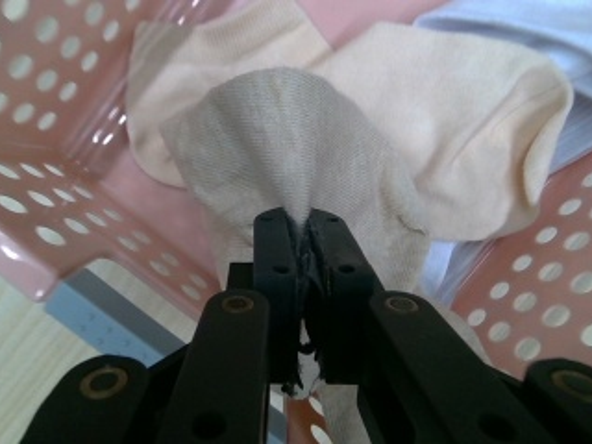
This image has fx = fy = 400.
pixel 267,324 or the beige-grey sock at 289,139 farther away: The beige-grey sock at 289,139.
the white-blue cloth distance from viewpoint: 15.5 cm.
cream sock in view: Yes.
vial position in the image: No vial visible.
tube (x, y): Not in this picture.
